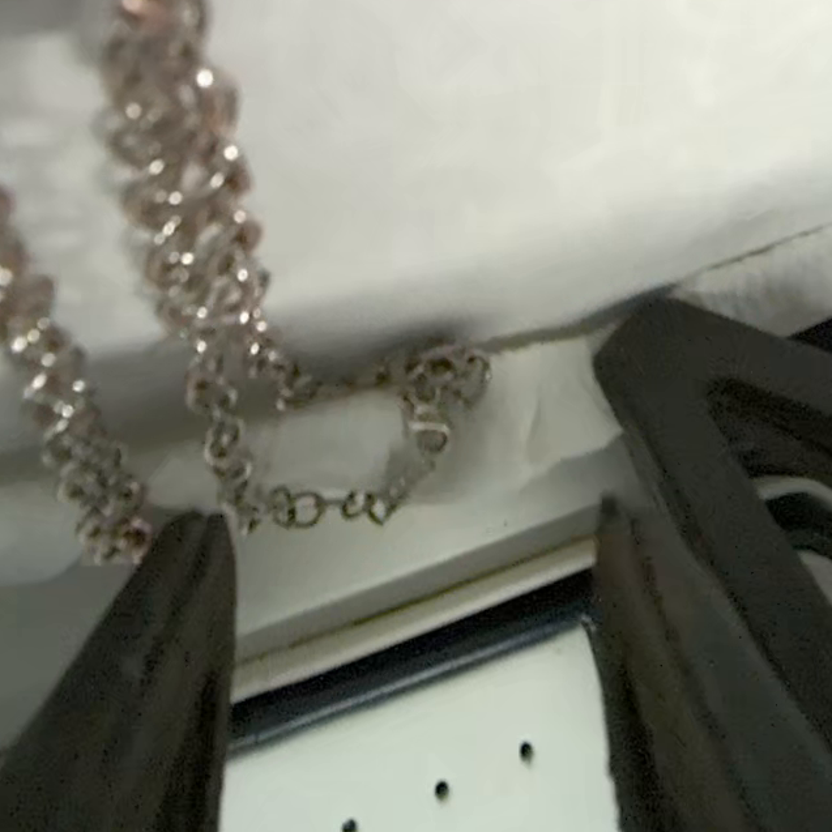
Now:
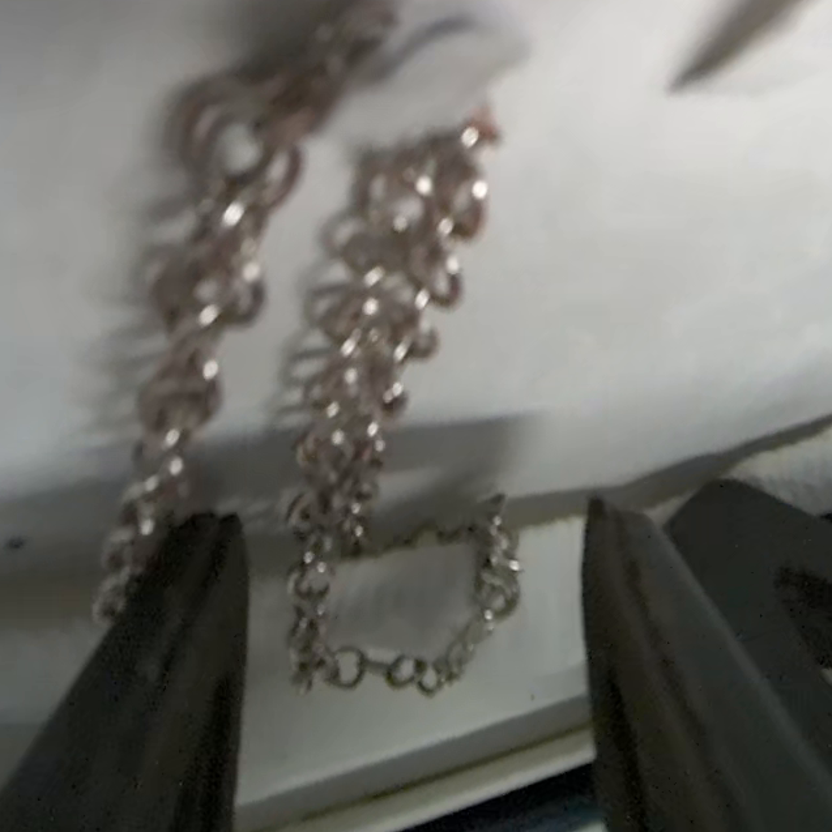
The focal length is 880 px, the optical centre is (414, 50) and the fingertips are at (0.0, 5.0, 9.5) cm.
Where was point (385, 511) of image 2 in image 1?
[309, 371]
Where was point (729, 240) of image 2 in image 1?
[593, 91]
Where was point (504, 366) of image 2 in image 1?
[385, 236]
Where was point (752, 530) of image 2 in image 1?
[685, 348]
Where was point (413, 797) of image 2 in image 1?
[396, 619]
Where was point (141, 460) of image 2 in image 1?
[16, 361]
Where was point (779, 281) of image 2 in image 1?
[672, 124]
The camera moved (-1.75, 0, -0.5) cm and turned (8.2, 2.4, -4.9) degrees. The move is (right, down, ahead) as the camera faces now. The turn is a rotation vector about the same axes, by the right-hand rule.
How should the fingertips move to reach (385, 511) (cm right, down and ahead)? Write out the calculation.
In image 1: (309, 371)
Lens distortion: small
Corrected for the turn = (309, 371) rotated by (-8.2, -2.4, 4.9) degrees = (228, 512)
Shift in x = 228 − 385 = -157 px
Pixels from centre = 228 − 414 = -186 px
Depth = (focal length × move right − pixels from centre × move ahead) / shift = (880 × (-1.75) − (-186) × (-0.5)) / (-157) = (-1540 − 93) / (-157) = -1633 / (-157) = 10.4 cm
Right of the camera ≈ -0.3 cm
Down from the camera ≈ 5.1 cm
From the fingertips = (right, down, depth) − fingertips = (-0.3, 5.1, 10.4) − (0.0, 5.0, 9.5) = (-0.3, 0.1, 0.9) cm
Between the fingers? maybe
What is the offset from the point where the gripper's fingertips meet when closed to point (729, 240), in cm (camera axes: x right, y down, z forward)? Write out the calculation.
In image 1: (593, 91)
Lens distortion: small
Corrected for the turn = (593, 91) rotated by (-8.2, -2.4, 4.9) degrees = (548, 232)
Shift in x = 548 − 729 = -181 px
Pixels from centre = 548 − 414 = 134 px
Depth = (focal length × move right − pixels from centre × move ahead) / shift = (880 × (-1.75) − 134 × (-0.5)) / (-181) = (-1540 − (-67)) / (-181) = -1473 / (-181) = 8.1 cm
Right of the camera ≈ 2.9 cm
Down from the camera ≈ 1.6 cm
From the fingertips = (right, down, depth) − fingertips = (2.9, 1.6, 8.1) − (0.0, 5.0, 9.5) = (2.9, -3.4, -1.4) cm
Between the fingers? no
